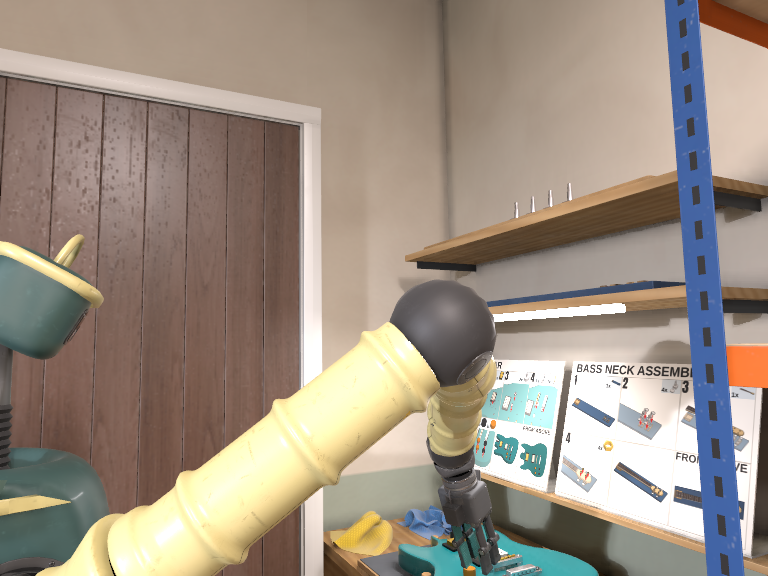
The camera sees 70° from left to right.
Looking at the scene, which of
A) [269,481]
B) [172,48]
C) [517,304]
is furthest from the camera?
[172,48]

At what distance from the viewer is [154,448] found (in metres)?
1.296

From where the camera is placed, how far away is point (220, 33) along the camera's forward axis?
1574 mm

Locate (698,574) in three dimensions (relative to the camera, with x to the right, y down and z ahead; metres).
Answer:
(0.601, 0.547, 1.051)

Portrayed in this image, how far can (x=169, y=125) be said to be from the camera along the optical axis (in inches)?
54.51

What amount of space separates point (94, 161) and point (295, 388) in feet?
2.429

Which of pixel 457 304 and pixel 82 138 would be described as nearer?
pixel 457 304

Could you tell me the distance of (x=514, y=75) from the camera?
158.0 centimetres

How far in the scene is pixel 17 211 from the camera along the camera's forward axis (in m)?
1.220

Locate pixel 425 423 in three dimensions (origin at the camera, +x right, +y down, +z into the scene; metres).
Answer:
(0.132, 0.430, 1.747)

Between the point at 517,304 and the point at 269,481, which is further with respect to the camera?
the point at 517,304

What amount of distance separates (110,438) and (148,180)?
61.6 centimetres

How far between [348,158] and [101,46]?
72.2 cm

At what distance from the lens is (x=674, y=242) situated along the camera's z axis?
111.7 cm

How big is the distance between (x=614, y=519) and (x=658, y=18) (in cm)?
103.4

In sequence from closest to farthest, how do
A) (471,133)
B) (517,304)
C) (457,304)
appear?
(457,304)
(517,304)
(471,133)

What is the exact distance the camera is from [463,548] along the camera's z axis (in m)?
1.042

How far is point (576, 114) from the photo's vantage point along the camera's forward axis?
1364mm

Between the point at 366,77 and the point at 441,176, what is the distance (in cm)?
40.3

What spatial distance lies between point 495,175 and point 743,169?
2.396 feet

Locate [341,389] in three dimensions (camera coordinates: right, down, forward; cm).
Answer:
(-4.2, 9.9, 53.9)

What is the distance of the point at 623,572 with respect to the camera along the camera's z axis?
1.201 meters

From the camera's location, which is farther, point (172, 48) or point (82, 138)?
point (172, 48)
